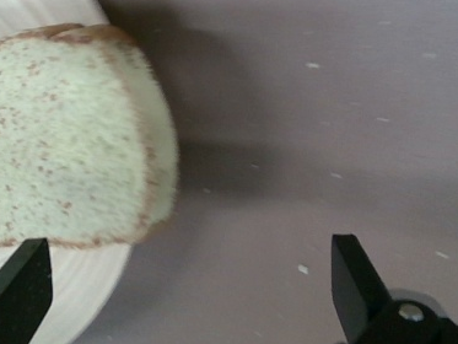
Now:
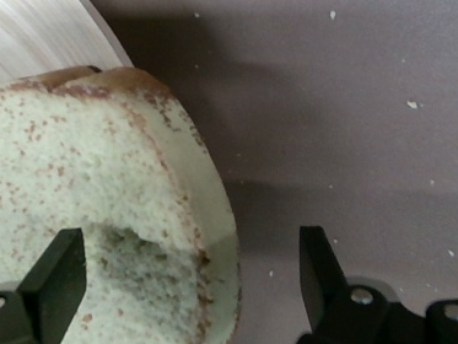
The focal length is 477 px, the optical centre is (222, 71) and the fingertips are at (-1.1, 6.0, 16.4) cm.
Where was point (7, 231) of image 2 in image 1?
[8, 145]
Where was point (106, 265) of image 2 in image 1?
[82, 165]
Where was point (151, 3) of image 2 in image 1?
out of view
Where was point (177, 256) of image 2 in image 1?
[134, 153]
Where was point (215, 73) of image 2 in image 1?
[174, 42]
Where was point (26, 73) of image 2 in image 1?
[27, 27]
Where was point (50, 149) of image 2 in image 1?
[46, 81]
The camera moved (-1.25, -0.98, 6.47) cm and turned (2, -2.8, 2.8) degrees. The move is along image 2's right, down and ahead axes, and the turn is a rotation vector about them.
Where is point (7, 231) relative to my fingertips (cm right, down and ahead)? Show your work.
Same point in image 1: (8, 145)
Lens distortion: small
Corrected for the turn = (8, 145) rotated by (-2, 2.8, -2.8) degrees = (38, 170)
Shift in y = 170 - 231 = -61 px
Pixels from centre = 170 - 71 = 99 px
Depth = (focal length * move down - pixels from centre * move ahead) / shift = (477 * (-0.98) - 99 * 6.47) / (-61) = (-467.46 - 640.53) / (-61) = -1107.99 / (-61) = 18.2 cm
Right of the camera = (x - centre x) * depth / focal length = (7 - 222) * 18.2 / 477 = -8.2 cm
Down from the camera = (y - centre y) * depth / focal length = (231 - 71) * 18.2 / 477 = 6.1 cm
From the fingertips = (right, down, depth) - fingertips = (-8.2, 6.1, 18.2) - (-1.1, 6.0, 16.4) = (-7.1, 0.1, 1.8) cm
Would closing now pinch that exact spot? no
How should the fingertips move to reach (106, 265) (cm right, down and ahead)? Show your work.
Same point in image 1: (82, 165)
Lens distortion: small
Corrected for the turn = (82, 165) rotated by (-2, 2.8, -2.8) degrees = (111, 187)
Shift in y = 187 - 265 = -78 px
Pixels from centre = 187 - 71 = 116 px
Depth = (focal length * move down - pixels from centre * move ahead) / shift = (477 * (-0.98) - 116 * 6.47) / (-78) = (-467.46 - 750.52) / (-78) = -1217.98 / (-78) = 15.6 cm
Right of the camera = (x - centre x) * depth / focal length = (106 - 222) * 15.6 / 477 = -3.8 cm
Down from the camera = (y - centre y) * depth / focal length = (265 - 71) * 15.6 / 477 = 6.3 cm
From the fingertips = (right, down, depth) - fingertips = (-3.8, 6.3, 15.6) - (-1.1, 6.0, 16.4) = (-2.7, 0.3, -0.8) cm
Would closing now pinch that exact spot? maybe
